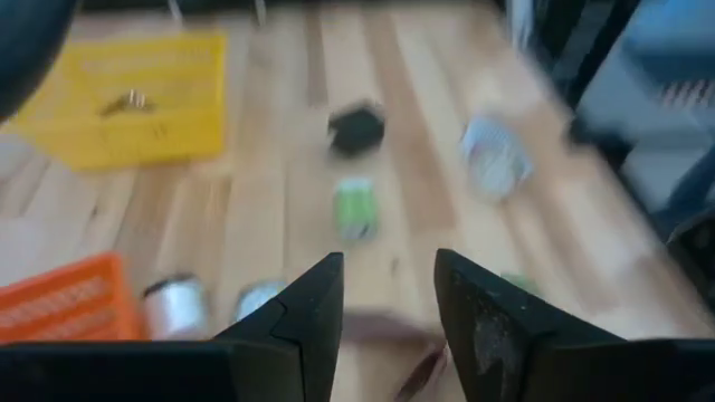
From what the wrist cam shows, up or down to be dead-on the orange basket seen at x=70, y=305? Reply in plain English.
Answer:
For the jaws to point directly at the orange basket seen at x=70, y=305, the camera frame direction is down.
how much left or right till im lined up with the orange basket seen at x=70, y=305
Reply in plain English.
Answer:
I need to move sideways to line up with the orange basket seen at x=70, y=305, and the move is 174 mm to the left.
Going 100 mm along the direction the fingers point: short of the orange basket seen at x=70, y=305 still?
Answer:
no
